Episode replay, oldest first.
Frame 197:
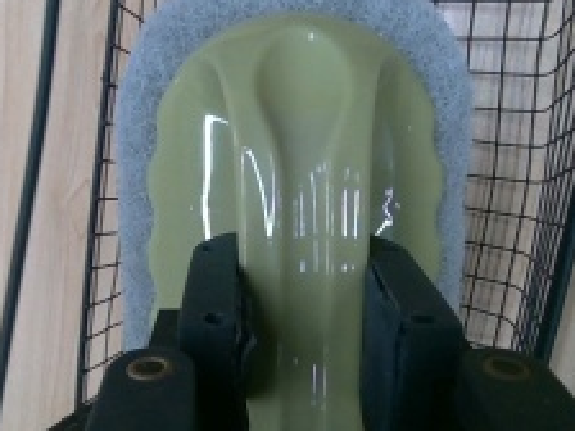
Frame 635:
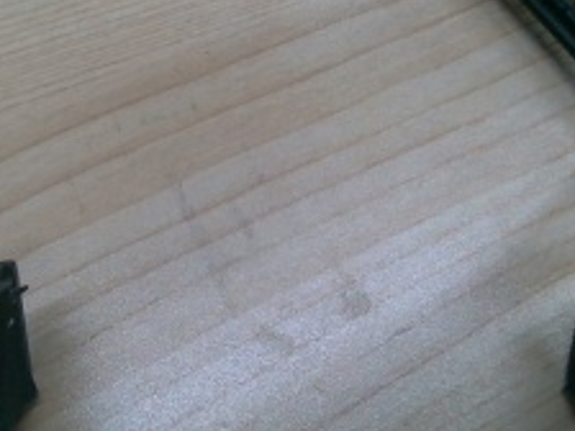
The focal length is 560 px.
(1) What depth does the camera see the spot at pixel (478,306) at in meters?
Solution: 0.104 m
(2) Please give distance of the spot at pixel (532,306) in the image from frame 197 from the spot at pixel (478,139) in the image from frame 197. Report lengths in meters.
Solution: 0.067 m
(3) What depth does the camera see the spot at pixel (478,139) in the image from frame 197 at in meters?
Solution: 0.224 m
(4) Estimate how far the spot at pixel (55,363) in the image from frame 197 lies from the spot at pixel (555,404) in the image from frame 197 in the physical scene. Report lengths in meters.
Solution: 0.285 m
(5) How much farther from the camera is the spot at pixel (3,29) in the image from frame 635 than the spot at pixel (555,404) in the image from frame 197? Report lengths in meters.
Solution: 0.059 m
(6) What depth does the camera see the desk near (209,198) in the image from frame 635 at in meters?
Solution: 0.110 m
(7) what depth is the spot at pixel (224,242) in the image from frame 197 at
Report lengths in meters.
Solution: 0.097 m
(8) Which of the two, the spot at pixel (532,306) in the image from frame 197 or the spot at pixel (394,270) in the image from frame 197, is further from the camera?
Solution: The spot at pixel (532,306) in the image from frame 197
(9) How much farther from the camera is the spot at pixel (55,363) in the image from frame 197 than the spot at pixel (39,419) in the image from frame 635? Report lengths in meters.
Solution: 0.206 m
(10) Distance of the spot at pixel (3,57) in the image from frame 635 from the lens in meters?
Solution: 0.122 m
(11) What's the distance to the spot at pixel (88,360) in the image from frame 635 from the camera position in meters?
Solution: 0.093 m
